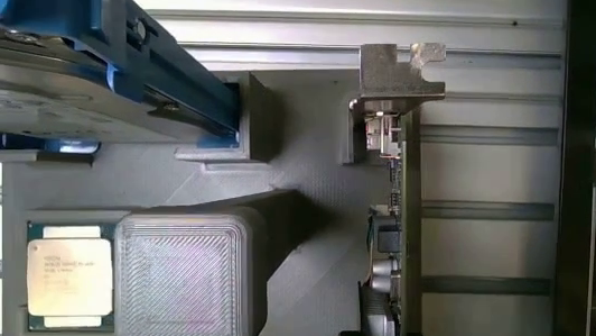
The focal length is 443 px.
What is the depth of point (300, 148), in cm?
23.0
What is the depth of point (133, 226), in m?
0.088
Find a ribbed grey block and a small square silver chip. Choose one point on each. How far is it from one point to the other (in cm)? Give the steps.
Ribbed grey block: at (185, 278), depth ≈ 8.7 cm
Small square silver chip: at (67, 285), depth ≈ 21.3 cm
Gap in the image plane ≈ 10.9 cm
Depth gap = 21.3 − 8.7 = 12.6 cm
Straight-line distance = √(gap in the image plane² + depth gap²) = √(10.9² + 12.6²) = 16.7 cm
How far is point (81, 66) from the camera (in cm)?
9.6
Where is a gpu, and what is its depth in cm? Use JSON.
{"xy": [406, 227], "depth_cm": 14.1}
